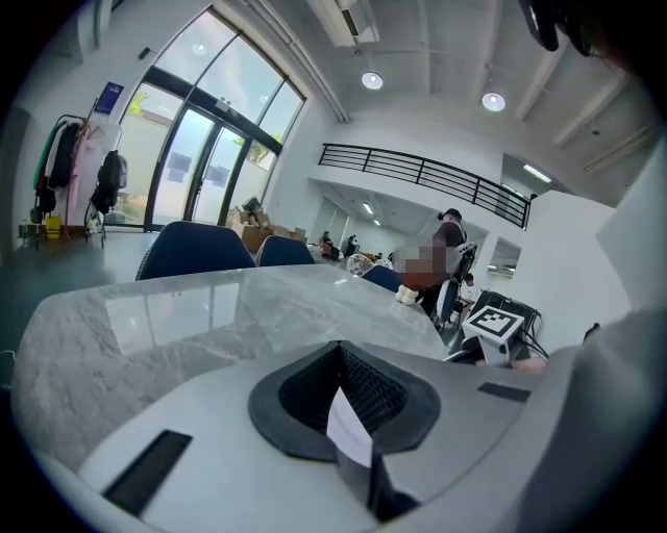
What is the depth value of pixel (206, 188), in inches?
Approx. 96.3 inches.

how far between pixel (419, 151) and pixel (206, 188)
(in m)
Approx. 5.026 metres.

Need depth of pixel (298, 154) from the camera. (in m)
Approx. 3.656 metres.

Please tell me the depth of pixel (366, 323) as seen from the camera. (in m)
Approx. 0.441 metres.

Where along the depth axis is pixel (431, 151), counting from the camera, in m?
Approx. 3.166 metres.

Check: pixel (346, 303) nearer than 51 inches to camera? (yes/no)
Yes.

